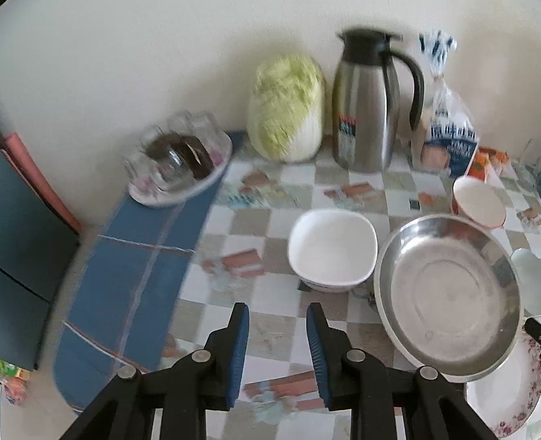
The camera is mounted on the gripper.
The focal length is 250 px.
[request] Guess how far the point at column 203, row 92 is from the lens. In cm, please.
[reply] 54.0 centimetres
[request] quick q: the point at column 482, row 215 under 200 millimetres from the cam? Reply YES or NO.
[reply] NO
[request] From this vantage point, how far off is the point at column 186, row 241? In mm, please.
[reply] 417 millimetres
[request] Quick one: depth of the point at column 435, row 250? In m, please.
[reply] 0.293 metres
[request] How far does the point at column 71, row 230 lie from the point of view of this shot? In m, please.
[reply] 1.091 metres
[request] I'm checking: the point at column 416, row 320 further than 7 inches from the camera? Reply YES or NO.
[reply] YES
